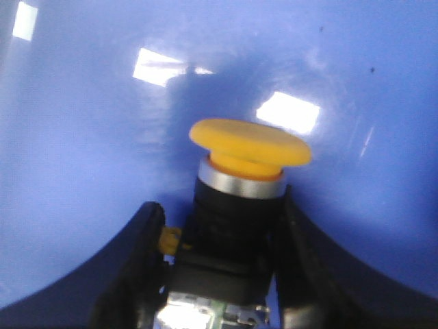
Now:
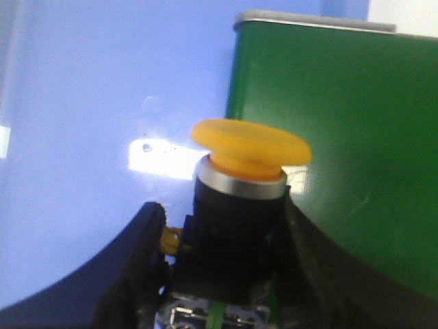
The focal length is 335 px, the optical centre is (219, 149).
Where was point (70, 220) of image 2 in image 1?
[147, 162]
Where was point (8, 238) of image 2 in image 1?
[31, 170]
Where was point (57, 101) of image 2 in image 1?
out of view
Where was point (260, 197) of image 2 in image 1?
moved
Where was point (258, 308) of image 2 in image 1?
moved
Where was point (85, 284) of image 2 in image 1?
on the gripper
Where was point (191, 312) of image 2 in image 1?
moved
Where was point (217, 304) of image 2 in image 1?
moved
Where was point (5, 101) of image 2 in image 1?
out of view
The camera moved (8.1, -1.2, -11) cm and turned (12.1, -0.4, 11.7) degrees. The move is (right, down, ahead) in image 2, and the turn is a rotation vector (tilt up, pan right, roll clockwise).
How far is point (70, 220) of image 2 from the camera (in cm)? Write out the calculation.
Match in image 1: (147, 162)
Lens distortion: small
With the camera's turn undone = (147, 162) rotated by (-12.1, 0.4, -11.7) degrees = (159, 249)
Parallax in x = 159 - 70 = 89 px
Pixels from centre = 159 - 219 = -60 px
Depth = (focal length · move right - pixels from centre · move ahead) / parallax = (335 · 8.1 - (-60) · (-11)) / 89 = (2713.5 - 660) / 89 = 2053.5 / 89 = 23.1 cm
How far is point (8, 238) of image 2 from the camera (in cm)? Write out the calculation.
Match in image 1: (31, 170)
Lens distortion: small
With the camera's turn undone = (31, 170) rotated by (-12.1, 0.4, -11.7) degrees = (41, 282)
Parallax in y = 282 - 238 = 44 px
Pixels from centre = 282 - 149 = 133 px
Depth = (focal length · move down - pixels from centre · move ahead) / parallax = (335 · (-1.2) - 133 · (-11)) / 44 = (-402 - (-1463)) / 44 = 1061 / 44 = 24.1 cm
